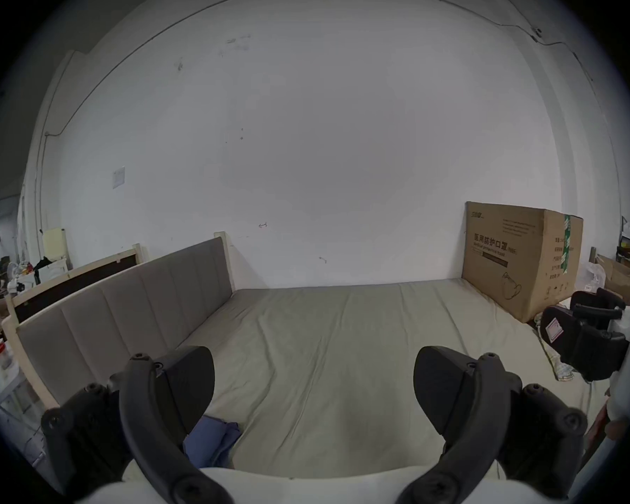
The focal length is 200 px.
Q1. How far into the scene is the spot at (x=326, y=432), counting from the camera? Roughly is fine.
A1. About 13 inches.

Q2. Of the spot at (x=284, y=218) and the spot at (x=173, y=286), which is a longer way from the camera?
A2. The spot at (x=284, y=218) sits farther back.

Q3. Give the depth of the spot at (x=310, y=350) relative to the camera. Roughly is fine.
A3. The depth is 24 inches.

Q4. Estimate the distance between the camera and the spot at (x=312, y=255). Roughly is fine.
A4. Close to 45 inches.

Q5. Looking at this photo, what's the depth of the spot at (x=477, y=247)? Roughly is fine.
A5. 36 inches.

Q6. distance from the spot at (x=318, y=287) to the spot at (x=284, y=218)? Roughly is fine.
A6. Somewhere around 18 inches.

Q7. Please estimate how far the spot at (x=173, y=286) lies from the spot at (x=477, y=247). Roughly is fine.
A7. Somewhere around 61 inches.

